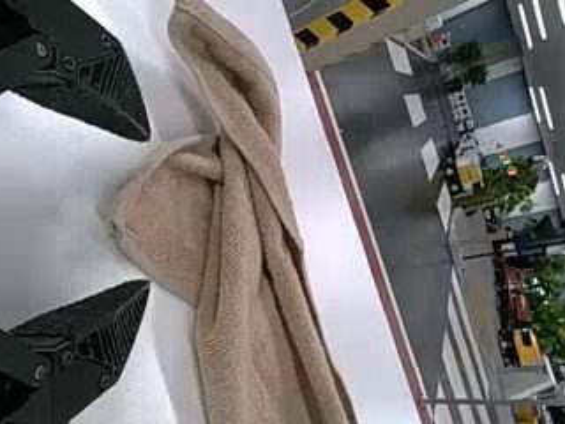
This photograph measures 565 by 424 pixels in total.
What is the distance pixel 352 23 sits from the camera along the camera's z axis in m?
1.87

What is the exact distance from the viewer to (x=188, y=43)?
29.1 cm

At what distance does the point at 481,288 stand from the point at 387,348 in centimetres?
851.8

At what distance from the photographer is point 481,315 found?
718.6cm

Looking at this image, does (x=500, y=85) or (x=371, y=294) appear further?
(x=500, y=85)

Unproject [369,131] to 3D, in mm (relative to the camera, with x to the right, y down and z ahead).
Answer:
(889, -815, 3861)

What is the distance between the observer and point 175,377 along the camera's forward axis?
25.5 cm

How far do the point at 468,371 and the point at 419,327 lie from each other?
7.027ft

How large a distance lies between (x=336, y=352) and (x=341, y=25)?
185.3 cm

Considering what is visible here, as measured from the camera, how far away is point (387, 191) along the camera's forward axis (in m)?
3.86

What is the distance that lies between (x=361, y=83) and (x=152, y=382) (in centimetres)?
417.8

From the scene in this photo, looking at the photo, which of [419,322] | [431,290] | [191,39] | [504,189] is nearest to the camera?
[191,39]

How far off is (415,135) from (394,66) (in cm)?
115.1

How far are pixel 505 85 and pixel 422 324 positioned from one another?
11.71 m

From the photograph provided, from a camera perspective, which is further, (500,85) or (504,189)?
(500,85)

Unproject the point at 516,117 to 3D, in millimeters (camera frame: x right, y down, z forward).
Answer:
(7805, -3150, 12488)

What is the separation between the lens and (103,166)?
0.25 m

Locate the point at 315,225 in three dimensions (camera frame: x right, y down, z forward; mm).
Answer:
(37, 15, 427)

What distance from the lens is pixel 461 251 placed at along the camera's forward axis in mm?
6530

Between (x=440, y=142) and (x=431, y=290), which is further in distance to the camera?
(x=440, y=142)

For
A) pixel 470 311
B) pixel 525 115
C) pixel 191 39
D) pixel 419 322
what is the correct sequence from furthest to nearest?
1. pixel 525 115
2. pixel 470 311
3. pixel 419 322
4. pixel 191 39

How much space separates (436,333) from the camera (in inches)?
163.20

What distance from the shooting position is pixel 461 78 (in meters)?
12.75
